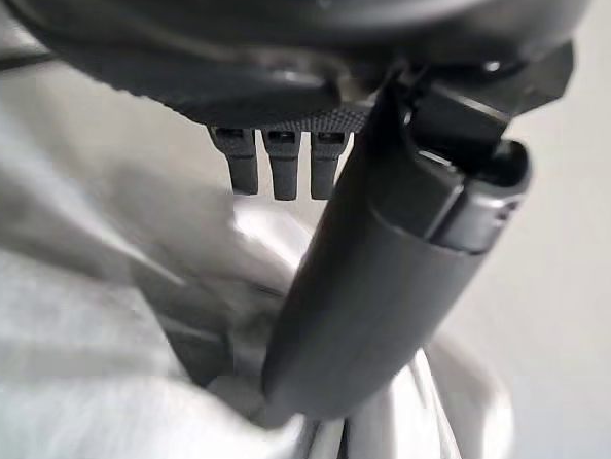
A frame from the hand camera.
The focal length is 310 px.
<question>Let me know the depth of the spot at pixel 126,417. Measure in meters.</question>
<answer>0.085 m.</answer>
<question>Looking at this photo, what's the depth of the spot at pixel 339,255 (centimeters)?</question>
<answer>6.8 cm.</answer>
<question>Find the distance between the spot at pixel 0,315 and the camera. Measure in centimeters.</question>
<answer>9.4 cm.</answer>
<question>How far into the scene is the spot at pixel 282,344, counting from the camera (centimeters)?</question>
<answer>9.1 cm.</answer>
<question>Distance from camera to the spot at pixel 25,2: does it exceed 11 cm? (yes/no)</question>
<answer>No.</answer>
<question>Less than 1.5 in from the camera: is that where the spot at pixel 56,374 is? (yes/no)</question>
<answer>No.</answer>
